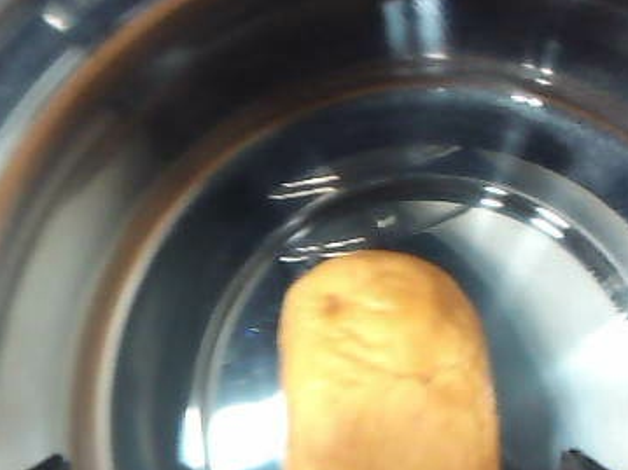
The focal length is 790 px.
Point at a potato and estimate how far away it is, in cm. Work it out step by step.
Pixel: (392, 456)
Opposite edges: (286, 453), (498, 439)
Apparent span = sqrt((498 - 286)^2 + (453 - 439)^2) = 212 px
Actual span: about 4.7 cm
Depth = focal length * actual span / apparent span = 790 * 4.7 / 212 = 17.5 cm
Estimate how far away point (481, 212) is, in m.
0.231
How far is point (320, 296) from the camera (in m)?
0.186
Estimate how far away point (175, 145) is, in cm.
19.2
